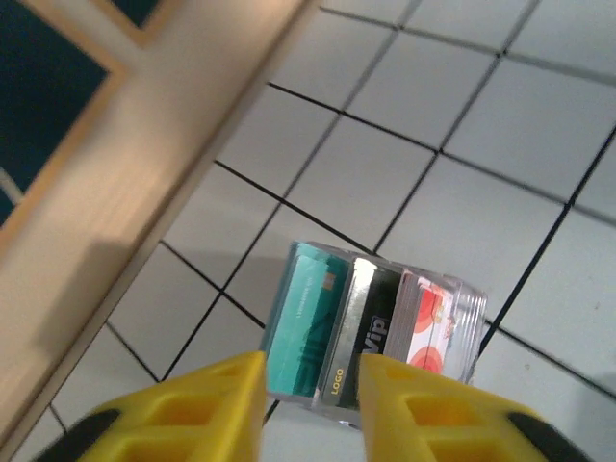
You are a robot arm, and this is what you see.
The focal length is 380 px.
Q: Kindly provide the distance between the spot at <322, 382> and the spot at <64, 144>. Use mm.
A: My estimate is 283 mm.
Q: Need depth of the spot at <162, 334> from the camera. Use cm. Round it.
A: 36 cm from the camera.
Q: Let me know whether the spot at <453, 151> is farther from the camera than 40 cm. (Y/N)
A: N
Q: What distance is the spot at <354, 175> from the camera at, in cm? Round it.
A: It's about 33 cm away.
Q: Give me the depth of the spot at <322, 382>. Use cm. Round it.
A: That's 23 cm.
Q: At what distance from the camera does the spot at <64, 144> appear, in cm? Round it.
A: Maybe 32 cm.
